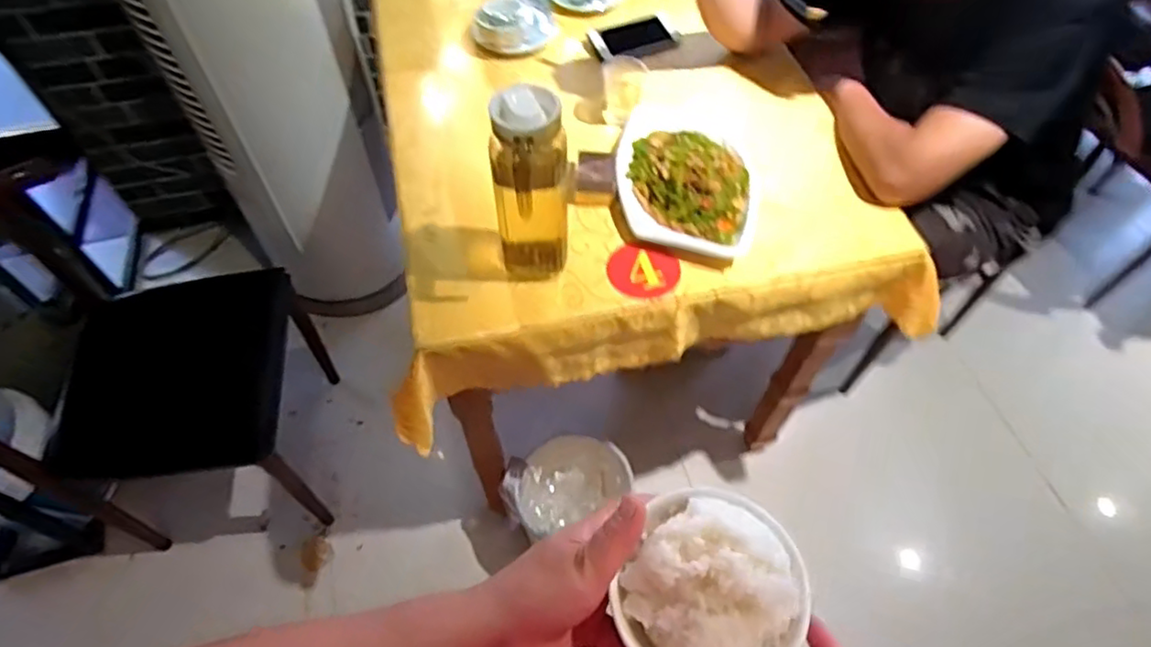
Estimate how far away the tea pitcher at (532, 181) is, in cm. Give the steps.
Opposite edges: (528, 83), (527, 278)
True span ≈ 22.6 cm
Span in pixels = √((528 - 527)² + (278 - 83)²) = 195 px
Focal length ≈ 640 px
Depth = focal length × true span / span in pixels = 640 × 22.6 / 195 = 74.2 cm
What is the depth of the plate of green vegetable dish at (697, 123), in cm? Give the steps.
Opposite edges: (688, 109), (688, 252)
True span ≈ 19.9 cm
Span in pixels = 252 - 109 = 143 px
Depth = focal length × true span / span in pixels = 640 × 19.9 / 143 = 89.1 cm
